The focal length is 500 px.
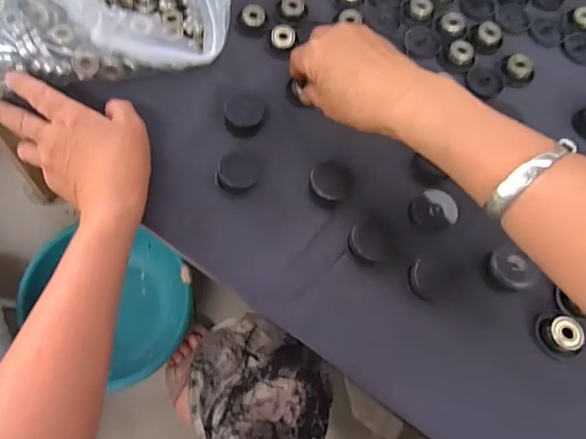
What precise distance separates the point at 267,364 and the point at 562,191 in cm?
24.4

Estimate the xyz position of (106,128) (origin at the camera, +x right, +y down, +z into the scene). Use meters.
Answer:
(-0.141, -0.069, 0.352)

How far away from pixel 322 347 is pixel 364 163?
0.15m

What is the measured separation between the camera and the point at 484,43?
48.9 centimetres

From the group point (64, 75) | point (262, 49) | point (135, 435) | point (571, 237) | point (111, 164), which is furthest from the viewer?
point (135, 435)

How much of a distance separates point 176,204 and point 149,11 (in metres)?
0.20

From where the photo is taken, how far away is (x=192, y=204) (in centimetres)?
38.0

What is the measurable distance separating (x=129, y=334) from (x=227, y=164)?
502 mm

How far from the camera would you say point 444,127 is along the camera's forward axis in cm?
32.4

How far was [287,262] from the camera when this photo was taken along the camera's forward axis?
389 millimetres

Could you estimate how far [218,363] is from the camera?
428 millimetres

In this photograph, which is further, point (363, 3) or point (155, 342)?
point (155, 342)

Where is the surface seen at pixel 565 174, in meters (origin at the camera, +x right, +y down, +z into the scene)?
(0.145, -0.026, 0.295)

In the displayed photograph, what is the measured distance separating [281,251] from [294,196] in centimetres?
4.7

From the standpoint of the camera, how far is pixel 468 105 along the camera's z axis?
32.2 centimetres

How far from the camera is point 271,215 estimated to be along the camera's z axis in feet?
1.30

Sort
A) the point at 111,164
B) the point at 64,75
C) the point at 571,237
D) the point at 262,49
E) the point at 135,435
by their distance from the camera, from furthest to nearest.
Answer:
the point at 135,435 → the point at 262,49 → the point at 64,75 → the point at 111,164 → the point at 571,237

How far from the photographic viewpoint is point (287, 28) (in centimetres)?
44.9

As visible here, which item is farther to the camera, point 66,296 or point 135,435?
point 135,435

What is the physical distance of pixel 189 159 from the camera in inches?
15.39

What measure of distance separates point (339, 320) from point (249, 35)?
0.883 feet

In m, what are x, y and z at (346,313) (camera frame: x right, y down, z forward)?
(0.036, 0.069, 0.391)

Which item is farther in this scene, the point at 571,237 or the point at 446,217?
the point at 446,217
